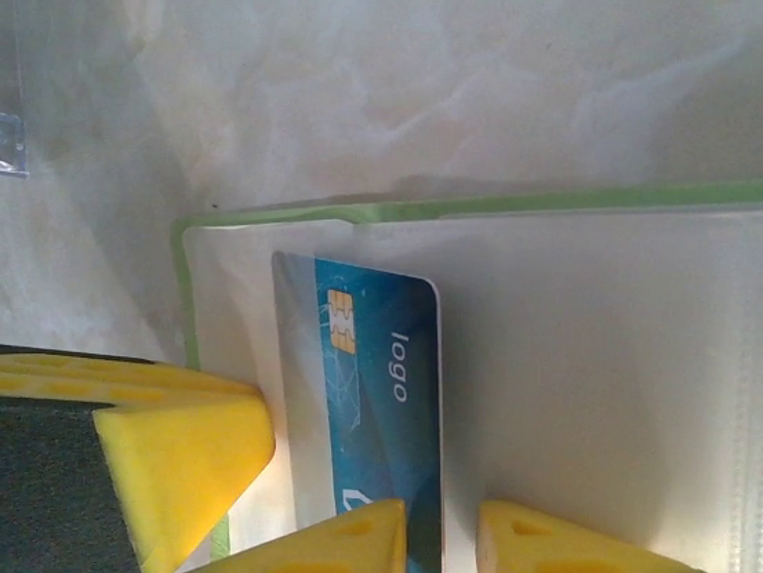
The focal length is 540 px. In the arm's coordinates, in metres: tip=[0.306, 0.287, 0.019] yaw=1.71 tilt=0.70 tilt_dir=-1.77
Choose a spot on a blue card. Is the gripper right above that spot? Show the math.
Blue card: pixel (395, 427)
Going straight down, the gripper lands at: (468, 509)
Gap right in the image ≈ -0.015 m
Gap up in the image ≈ 0.012 m
Image right, in the arm's axes = (cos(yaw), sin(yaw)) = (cos(1.71), sin(1.71)) = (-0.139, 0.990)
Image up, in the arm's axes = (-sin(yaw), cos(yaw)) = (-0.990, -0.139)
Move = gap right × image right + gap up × image up = -0.015 × (-0.139, 0.990) + 0.012 × (-0.990, -0.139) = (-0.010, -0.017) m
Goal = tip + move = (0.306, 0.287) + (-0.010, -0.017) = (0.296, 0.270) m
Length of the move = √((-0.010)² + (-0.017)²) = 0.01972 m
Lined up (within 0.02 m)? 0.01972 < 0.02, so yes
